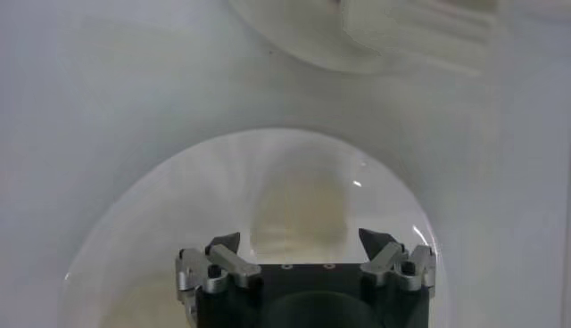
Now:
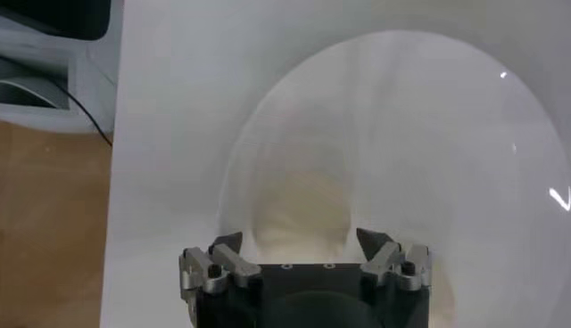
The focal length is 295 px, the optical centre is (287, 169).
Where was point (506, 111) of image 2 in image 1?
[382, 205]
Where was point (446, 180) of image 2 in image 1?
hidden
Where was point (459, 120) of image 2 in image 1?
[339, 212]
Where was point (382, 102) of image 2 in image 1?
[255, 197]
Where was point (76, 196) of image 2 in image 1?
out of view
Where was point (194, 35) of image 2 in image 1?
[38, 126]
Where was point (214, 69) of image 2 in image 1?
[63, 165]
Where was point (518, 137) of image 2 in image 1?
[396, 229]
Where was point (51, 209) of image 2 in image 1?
out of view
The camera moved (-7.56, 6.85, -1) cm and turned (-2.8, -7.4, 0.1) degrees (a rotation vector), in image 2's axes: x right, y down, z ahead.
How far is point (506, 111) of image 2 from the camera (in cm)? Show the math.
In image 1: (382, 205)
Lens distortion: small
With the camera's turn undone = (382, 205) rotated by (2.8, 7.4, -0.1) degrees = (426, 192)
Parallax in y = 192 - 111 = 81 px
Pixels from centre = 192 - 169 = 23 px
Depth = (focal length × move down - pixels from centre × move ahead) / parallax = (295 × 6.85 - 23 × (-1)) / 81 = (2020.75 - (-23)) / 81 = 2043.75 / 81 = 25.2 cm
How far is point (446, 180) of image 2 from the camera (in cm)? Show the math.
In image 1: hidden, so can't triangulate
Depth by eye ≈ 26.5 cm
